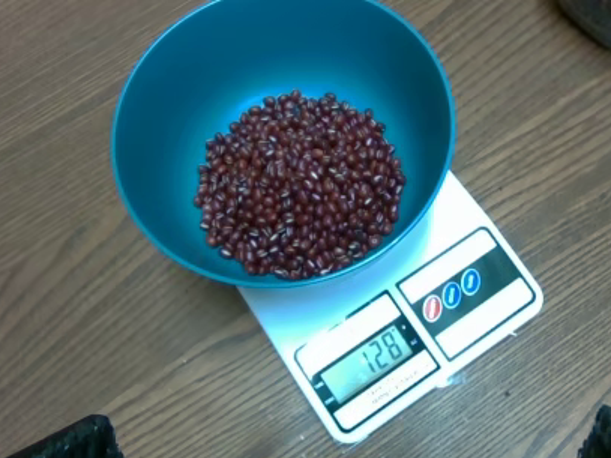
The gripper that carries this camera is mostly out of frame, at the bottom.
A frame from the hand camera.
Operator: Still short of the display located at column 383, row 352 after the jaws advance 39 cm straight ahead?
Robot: no
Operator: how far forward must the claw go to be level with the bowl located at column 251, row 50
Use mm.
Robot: 245 mm along the approach axis.
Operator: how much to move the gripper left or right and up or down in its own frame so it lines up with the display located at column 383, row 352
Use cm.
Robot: Go 1.5 cm to the right and 9.7 cm down.
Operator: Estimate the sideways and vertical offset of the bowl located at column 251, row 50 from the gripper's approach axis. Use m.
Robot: The in-plane displacement from the gripper axis to the bowl located at column 251, row 50 amounts to 0.063 m to the left and 0.064 m up.
